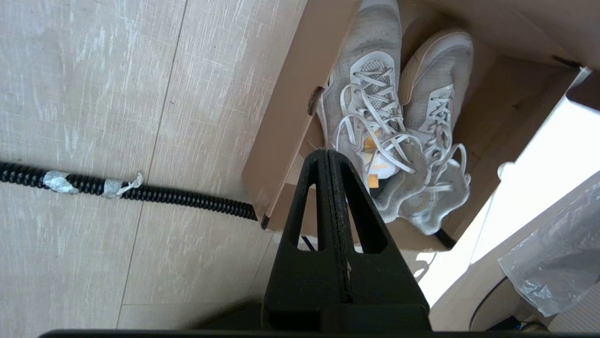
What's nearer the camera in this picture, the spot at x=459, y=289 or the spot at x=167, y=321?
The spot at x=167, y=321
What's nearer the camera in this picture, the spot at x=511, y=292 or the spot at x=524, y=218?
The spot at x=524, y=218
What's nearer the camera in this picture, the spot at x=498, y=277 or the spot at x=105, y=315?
The spot at x=105, y=315
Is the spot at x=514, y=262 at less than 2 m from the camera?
Yes
